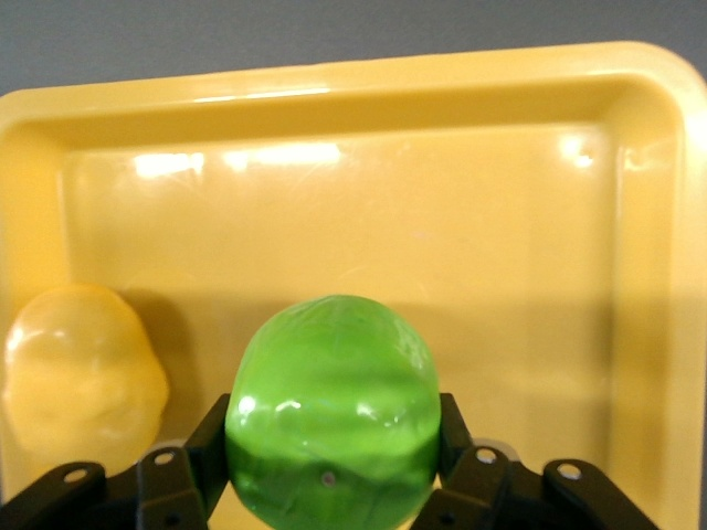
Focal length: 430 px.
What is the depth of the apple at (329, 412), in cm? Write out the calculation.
Physical span ≈ 6.6 cm
Endpoints: (227, 412), (441, 412)
Apparent span = 441 - 227 = 214 px
Distance = focal length * physical span / apparent span = 430 * 6.6 / 214 = 13.3 cm
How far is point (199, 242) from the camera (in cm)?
22.2
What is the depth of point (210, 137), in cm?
21.2
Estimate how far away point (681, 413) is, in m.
0.174
